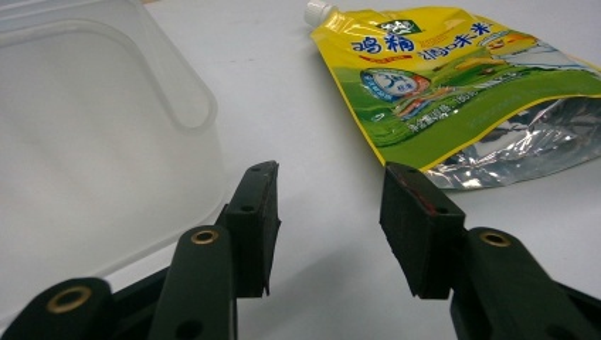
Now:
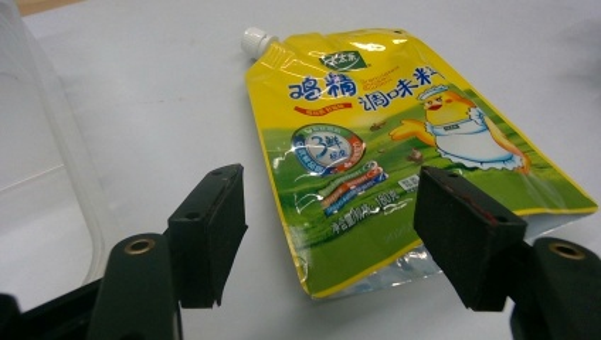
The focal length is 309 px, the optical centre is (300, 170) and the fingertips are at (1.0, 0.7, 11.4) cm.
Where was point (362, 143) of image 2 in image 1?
[426, 80]
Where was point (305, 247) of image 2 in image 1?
[385, 145]
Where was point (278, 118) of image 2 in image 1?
[345, 61]
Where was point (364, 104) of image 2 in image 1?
[424, 55]
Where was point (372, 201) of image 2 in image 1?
[450, 101]
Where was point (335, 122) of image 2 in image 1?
[398, 67]
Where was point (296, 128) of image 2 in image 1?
[363, 68]
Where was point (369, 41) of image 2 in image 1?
[421, 13]
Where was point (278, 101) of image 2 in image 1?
[343, 51]
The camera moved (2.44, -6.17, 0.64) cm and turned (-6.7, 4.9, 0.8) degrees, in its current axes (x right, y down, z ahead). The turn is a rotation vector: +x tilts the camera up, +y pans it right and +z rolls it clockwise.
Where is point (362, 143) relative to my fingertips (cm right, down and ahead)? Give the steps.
In image 1: (426, 80)
Lens distortion: small
With the camera's turn undone = (426, 80) rotated by (6.7, -4.9, -0.8) degrees = (399, 41)
Disparity in y = 41 - 143 = -102 px
Pixels from centre = 41 - 170 = -129 px
Depth = (focal length * move down - pixels from centre * move ahead) / disparity = (309 * (-6.17) - (-129) * 0.64) / (-102) = (-1906.53 - (-82.56)) / (-102) = -1823.97 / (-102) = 17.9 cm
Right of the camera = (x - centre x) * depth / focal length = (362 - 300) * 17.9 / 309 = 3.6 cm
Down from the camera = (y - centre y) * depth / focal length = (143 - 170) * 17.9 / 309 = -1.6 cm
Offset = (right, down, depth) - fingertips = (3.6, -1.6, 17.9) - (1.0, 0.7, 11.4) = (2.6, -2.3, 6.5) cm
Between the fingers? no
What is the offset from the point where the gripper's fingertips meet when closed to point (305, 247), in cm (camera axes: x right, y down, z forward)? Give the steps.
In image 1: (385, 145)
Lens distortion: small
With the camera's turn undone = (385, 145) rotated by (6.7, -4.9, -0.8) degrees = (358, 108)
Disparity in y = 108 - 247 = -139 px
Pixels from centre = 108 - 170 = -62 px
Depth = (focal length * move down - pixels from centre * move ahead) / disparity = (309 * (-6.17) - (-62) * 0.64) / (-139) = (-1906.53 - (-39.68)) / (-139) = -1866.85 / (-139) = 13.4 cm
Right of the camera = (x - centre x) * depth / focal length = (305 - 300) * 13.4 / 309 = 0.2 cm
Down from the camera = (y - centre y) * depth / focal length = (247 - 170) * 13.4 / 309 = 3.3 cm
Offset = (right, down, depth) - fingertips = (0.2, 3.3, 13.4) - (1.0, 0.7, 11.4) = (-0.8, 2.6, 2.0) cm
Between the fingers? no
